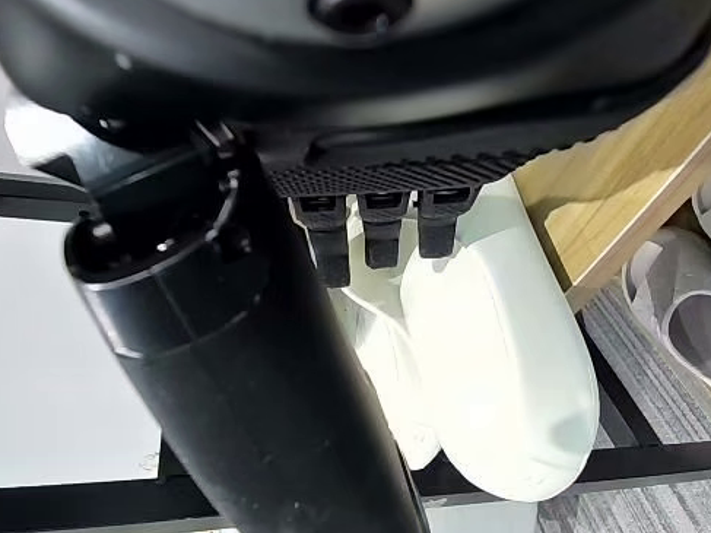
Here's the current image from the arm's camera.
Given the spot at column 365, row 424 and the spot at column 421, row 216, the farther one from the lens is the spot at column 421, row 216.
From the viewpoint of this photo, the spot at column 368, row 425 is 6.9 cm away.
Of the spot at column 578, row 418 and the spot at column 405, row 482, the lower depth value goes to the spot at column 405, row 482.
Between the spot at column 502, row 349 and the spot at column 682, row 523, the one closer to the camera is the spot at column 502, row 349.
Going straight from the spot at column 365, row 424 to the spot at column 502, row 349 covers 11.2 cm.
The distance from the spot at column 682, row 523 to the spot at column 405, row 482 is 91.7 cm.
